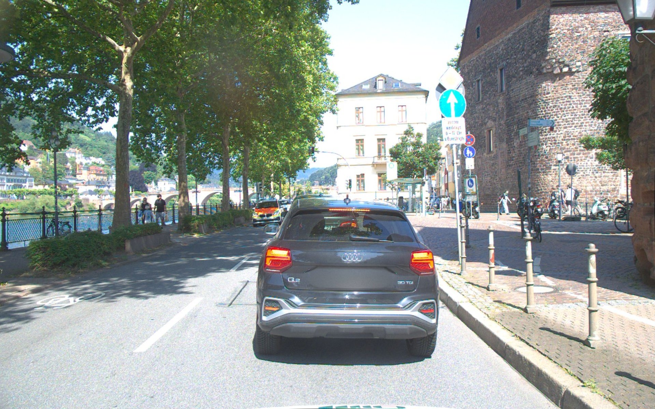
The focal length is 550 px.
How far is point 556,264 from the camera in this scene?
1029cm

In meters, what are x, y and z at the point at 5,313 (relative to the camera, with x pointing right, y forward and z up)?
(-4.91, 8.25, -1.61)

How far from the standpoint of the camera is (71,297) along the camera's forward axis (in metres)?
9.36

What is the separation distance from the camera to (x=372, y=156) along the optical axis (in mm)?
68863

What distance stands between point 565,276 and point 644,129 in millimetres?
2502

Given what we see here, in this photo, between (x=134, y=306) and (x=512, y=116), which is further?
(x=512, y=116)

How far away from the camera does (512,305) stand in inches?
269

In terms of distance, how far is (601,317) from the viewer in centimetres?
607

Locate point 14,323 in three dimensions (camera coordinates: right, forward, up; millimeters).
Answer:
(-4286, 7416, -1574)

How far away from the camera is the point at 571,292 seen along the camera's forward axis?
752 centimetres

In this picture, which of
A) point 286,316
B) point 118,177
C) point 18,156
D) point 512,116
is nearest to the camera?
point 286,316

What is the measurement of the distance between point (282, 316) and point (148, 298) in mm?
4673

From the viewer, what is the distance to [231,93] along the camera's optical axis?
35.5 m

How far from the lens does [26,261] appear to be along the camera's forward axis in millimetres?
14596

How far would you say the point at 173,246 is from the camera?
1980 cm

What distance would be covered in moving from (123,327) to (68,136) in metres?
18.3

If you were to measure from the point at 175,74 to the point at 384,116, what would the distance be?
4869 centimetres

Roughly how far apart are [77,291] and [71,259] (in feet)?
9.71

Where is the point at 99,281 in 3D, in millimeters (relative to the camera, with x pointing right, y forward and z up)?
(-4879, 11494, -1587)

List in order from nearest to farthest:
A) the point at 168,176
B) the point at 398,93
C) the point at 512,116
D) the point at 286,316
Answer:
1. the point at 286,316
2. the point at 168,176
3. the point at 512,116
4. the point at 398,93

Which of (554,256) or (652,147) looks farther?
(554,256)

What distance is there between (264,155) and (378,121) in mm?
15002

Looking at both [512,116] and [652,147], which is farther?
[512,116]
